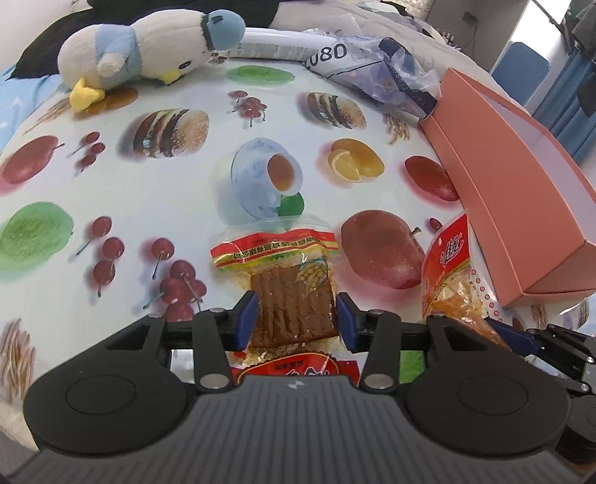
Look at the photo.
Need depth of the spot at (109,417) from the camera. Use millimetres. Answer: 39
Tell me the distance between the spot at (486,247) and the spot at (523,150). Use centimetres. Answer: 11.6
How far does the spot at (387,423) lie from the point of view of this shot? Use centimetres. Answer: 4.5
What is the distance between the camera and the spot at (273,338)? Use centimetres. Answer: 14.1
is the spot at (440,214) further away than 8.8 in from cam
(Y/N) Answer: Y
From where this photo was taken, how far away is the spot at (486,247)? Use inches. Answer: 10.1
